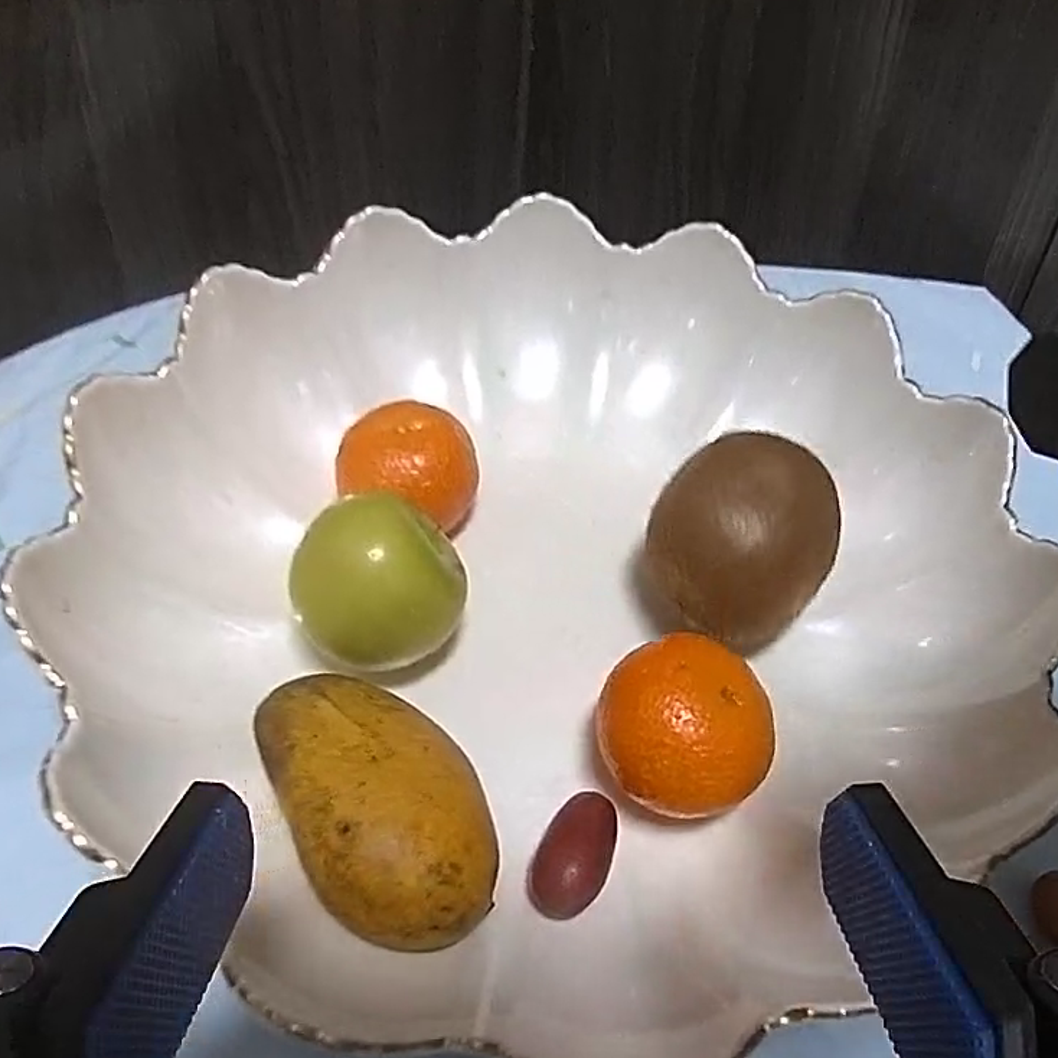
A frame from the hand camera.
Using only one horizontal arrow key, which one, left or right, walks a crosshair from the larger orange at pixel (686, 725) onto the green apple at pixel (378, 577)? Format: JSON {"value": "left"}
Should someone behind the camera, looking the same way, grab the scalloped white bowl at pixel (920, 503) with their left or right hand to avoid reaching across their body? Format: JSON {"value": "right"}
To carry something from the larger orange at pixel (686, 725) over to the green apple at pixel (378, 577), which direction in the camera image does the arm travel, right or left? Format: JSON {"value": "left"}
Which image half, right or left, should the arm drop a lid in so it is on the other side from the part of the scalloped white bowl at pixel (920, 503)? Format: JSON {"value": "left"}
